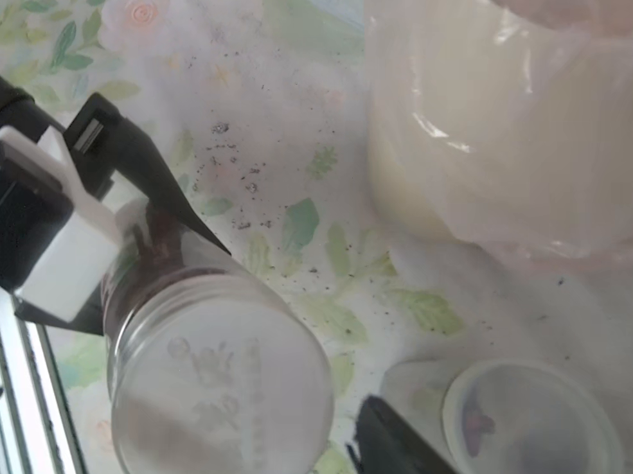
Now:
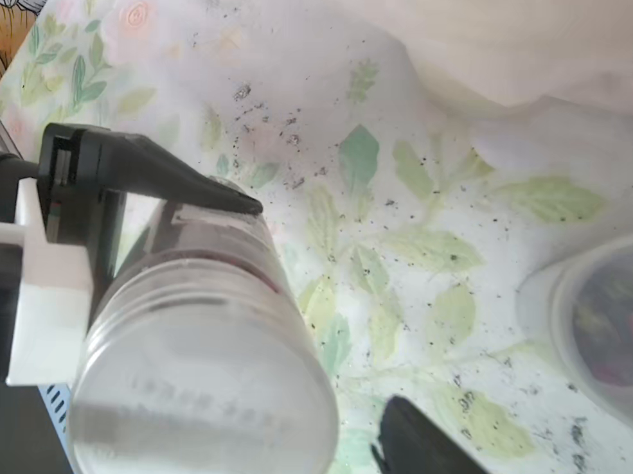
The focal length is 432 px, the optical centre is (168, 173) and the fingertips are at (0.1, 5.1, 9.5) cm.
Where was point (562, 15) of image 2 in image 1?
[528, 199]
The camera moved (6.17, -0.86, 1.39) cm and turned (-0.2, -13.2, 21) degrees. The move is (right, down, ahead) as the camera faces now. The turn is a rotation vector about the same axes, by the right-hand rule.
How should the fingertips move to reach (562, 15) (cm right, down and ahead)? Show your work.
Same point in image 1: (528, 199)
Lens distortion: small
Corrected for the turn = (528, 199) rotated by (0.2, 13.2, -21) degrees = (719, 16)
Disparity in x = 719 - 562 = 157 px
Pixels from centre = 719 - 168 = 551 px
Depth = (focal length * move right - pixels from centre * move ahead) / disparity = (432 * 6.17 - 551 * 1.39) / 157 = (2665.44 - 765.89) / 157 = 1899.55 / 157 = 12.1 cm
Right of the camera ~ 11.1 cm
Down from the camera ~ -4.2 cm
Offset = (right, down, depth) - fingertips = (11.1, -4.2, 12.1) - (0.1, 5.1, 9.5) = (11.0, -9.3, 2.6) cm
Between the fingers? no
